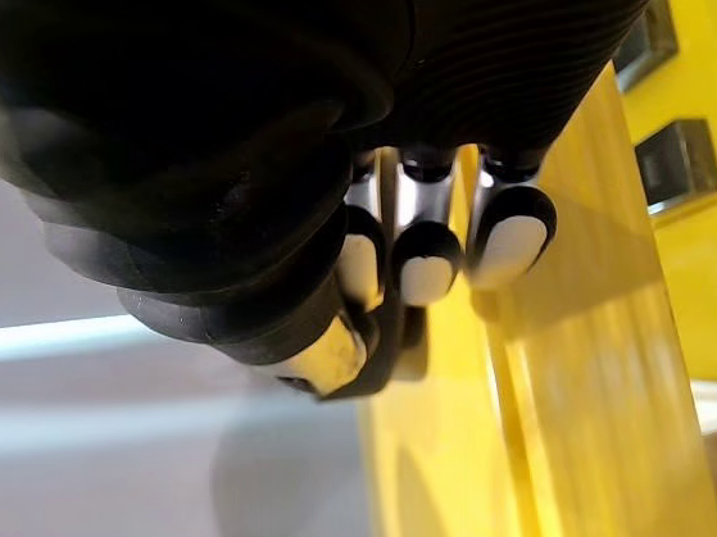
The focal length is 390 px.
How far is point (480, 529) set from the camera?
0.148 metres

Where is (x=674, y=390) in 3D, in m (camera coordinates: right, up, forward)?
(0.113, -0.043, 0.133)

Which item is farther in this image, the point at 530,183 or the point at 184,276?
the point at 530,183

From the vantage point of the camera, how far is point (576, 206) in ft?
0.479

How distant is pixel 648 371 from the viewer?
0.430ft

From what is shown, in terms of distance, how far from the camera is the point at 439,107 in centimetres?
8.4

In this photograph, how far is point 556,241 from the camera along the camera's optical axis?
0.466 ft

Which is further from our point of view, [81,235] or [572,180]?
[572,180]

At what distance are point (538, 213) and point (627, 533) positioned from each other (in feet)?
0.348

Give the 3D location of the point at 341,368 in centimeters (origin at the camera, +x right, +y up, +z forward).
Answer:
(-0.5, -3.2, 12.2)

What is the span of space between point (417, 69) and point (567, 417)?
113 mm

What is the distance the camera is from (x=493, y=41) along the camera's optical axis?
7.0 centimetres

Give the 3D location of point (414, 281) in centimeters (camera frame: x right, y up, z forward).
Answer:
(1.8, -0.4, 12.5)

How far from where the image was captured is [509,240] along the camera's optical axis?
120mm

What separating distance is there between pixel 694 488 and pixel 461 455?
0.265 ft

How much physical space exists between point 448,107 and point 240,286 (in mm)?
57

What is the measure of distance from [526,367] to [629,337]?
4.0 cm

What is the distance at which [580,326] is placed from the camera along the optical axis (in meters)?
0.131

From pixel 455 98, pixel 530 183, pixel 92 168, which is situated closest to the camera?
pixel 92 168

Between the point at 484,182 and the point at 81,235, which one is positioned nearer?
the point at 81,235

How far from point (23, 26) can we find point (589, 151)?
165 millimetres

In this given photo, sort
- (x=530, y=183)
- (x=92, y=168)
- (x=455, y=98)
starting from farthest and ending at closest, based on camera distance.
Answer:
1. (x=530, y=183)
2. (x=455, y=98)
3. (x=92, y=168)

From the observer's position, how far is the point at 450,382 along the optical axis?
16.4cm
